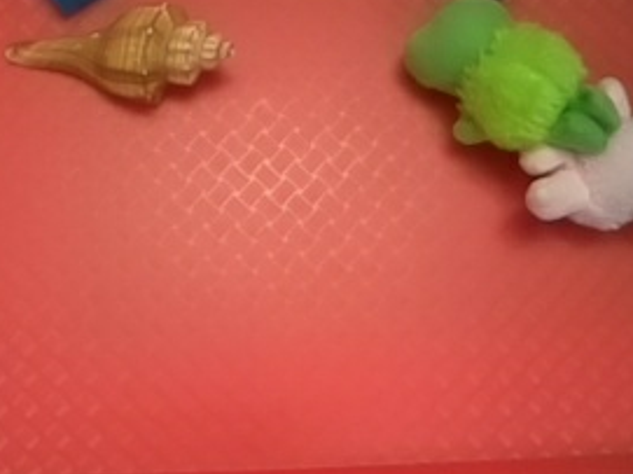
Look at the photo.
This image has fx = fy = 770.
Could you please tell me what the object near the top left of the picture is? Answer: A brown spiral seashell.
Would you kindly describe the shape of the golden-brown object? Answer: It is long and tapered, with a narrow pointed stem at one end and stepped, ridged whorls at the other.
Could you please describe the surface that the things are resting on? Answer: They are resting on a smooth-looking red surface with a woven, crisscross texture.
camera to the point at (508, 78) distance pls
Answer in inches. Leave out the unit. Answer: 10.4
